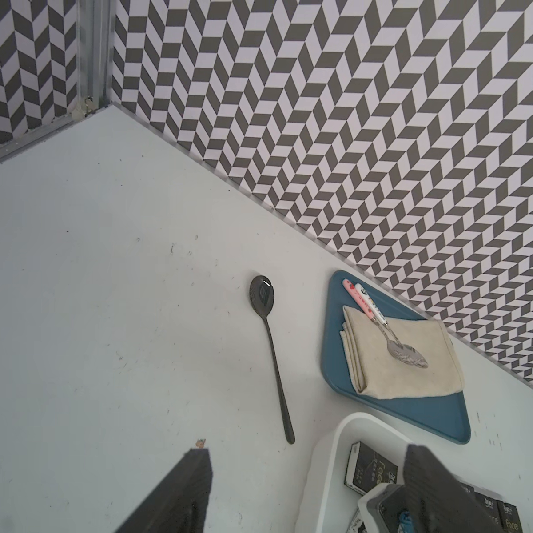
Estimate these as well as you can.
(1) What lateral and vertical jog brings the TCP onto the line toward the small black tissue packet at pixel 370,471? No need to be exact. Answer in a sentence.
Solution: Move 101 millimeters right and 274 millimeters down.
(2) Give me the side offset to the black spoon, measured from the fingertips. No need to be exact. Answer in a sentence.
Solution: That's 39 millimeters left.
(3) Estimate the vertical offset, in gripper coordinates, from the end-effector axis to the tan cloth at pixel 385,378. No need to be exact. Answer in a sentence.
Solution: It's 250 millimeters down in the gripper's frame.
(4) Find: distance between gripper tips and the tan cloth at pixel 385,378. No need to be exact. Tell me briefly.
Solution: 409 millimeters, roughly.
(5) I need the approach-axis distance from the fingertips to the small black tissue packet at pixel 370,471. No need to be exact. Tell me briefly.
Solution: Looks like 165 millimeters.
